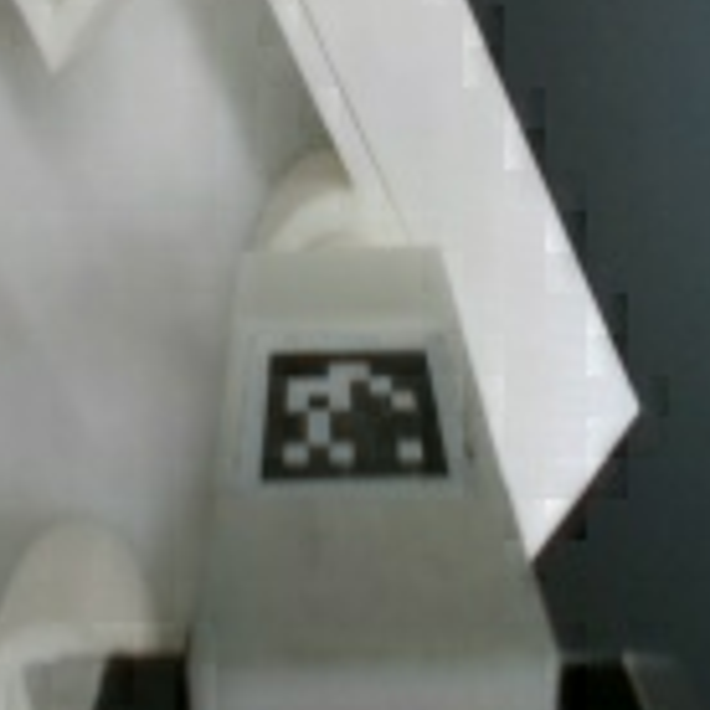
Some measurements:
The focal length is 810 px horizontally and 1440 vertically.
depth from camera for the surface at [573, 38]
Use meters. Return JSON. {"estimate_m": 0.162}
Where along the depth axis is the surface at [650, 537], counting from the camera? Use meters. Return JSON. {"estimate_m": 0.182}
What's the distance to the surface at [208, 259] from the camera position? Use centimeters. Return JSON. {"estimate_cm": 16.1}
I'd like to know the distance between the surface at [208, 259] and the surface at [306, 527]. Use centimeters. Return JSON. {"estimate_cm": 9.1}
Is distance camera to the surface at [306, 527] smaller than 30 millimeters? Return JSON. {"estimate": false}
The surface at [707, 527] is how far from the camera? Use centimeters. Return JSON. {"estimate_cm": 18.2}
